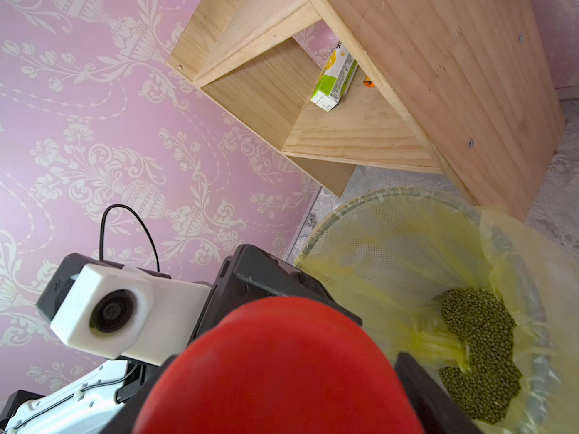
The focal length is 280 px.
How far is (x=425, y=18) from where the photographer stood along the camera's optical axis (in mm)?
233

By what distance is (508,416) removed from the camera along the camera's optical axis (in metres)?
0.161

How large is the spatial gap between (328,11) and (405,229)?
0.731 feet

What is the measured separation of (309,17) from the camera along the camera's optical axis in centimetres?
20.8

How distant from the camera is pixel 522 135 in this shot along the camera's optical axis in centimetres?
36.5

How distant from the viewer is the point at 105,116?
0.581m

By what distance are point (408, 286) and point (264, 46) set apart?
1.120ft

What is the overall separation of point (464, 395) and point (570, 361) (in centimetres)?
26.9

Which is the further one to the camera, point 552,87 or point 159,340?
point 552,87

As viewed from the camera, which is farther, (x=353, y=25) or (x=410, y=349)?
(x=410, y=349)

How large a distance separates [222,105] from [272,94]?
0.114 metres

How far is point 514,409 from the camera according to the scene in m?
0.160

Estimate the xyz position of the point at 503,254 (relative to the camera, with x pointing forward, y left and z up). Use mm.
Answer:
(190, -143, -23)

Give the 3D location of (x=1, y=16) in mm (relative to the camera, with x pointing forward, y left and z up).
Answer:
(475, 508, 329)

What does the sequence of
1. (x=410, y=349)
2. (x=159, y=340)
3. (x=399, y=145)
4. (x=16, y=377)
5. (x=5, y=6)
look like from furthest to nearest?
(x=16, y=377) → (x=5, y=6) → (x=410, y=349) → (x=399, y=145) → (x=159, y=340)

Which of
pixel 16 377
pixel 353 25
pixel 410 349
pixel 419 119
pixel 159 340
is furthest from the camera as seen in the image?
pixel 16 377

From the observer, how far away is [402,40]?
0.226m

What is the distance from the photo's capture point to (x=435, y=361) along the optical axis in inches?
15.77

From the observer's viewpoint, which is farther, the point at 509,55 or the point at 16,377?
the point at 16,377

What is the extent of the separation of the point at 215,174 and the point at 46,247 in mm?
383

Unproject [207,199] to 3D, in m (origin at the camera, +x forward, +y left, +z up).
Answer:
(0.729, 0.216, 0.043)

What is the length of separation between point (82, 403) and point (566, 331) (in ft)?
1.337

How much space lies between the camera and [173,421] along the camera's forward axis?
2.42 inches
